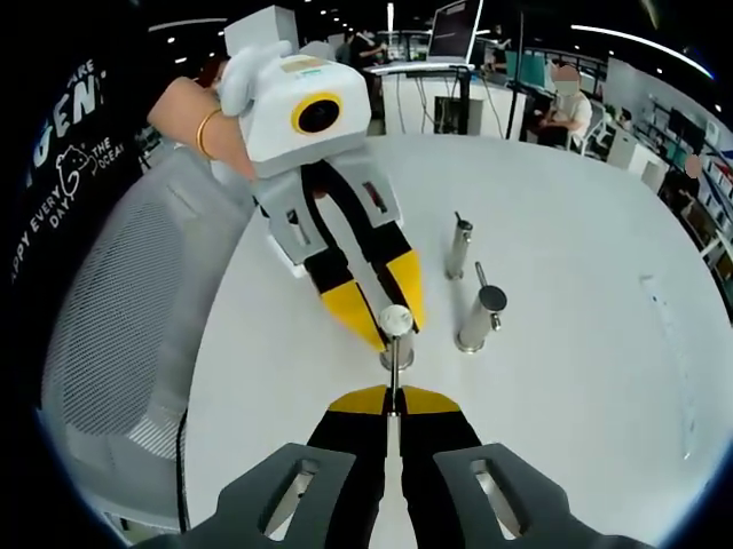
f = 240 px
viewer distance to the surface at (586, 315):
7.4 inches.
viewer distance to the surface at (401, 104):
61.4 inches.
viewer distance to the surface at (378, 129):
96.4 inches.
viewer distance to the surface at (384, 185):
6.0 inches.
viewer distance to the surface at (528, 302):
8.1 inches.
viewer distance to the surface at (190, 367):
9.1 inches.
